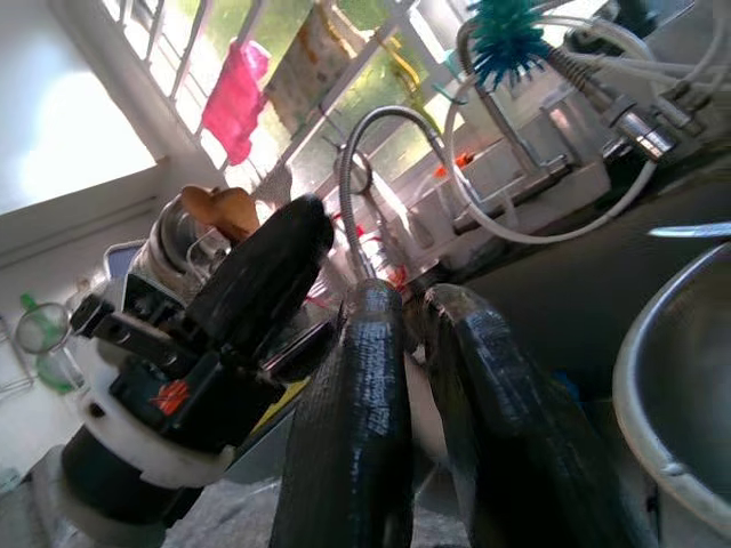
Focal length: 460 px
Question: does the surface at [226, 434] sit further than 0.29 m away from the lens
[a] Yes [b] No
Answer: b

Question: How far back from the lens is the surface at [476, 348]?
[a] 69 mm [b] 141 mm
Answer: a

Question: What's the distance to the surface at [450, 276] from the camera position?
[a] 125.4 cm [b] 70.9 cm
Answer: b

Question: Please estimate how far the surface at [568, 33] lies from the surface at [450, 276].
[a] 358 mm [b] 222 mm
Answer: a

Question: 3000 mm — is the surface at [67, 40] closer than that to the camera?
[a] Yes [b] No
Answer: a

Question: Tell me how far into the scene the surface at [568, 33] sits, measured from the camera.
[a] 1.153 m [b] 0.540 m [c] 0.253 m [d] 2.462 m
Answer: b

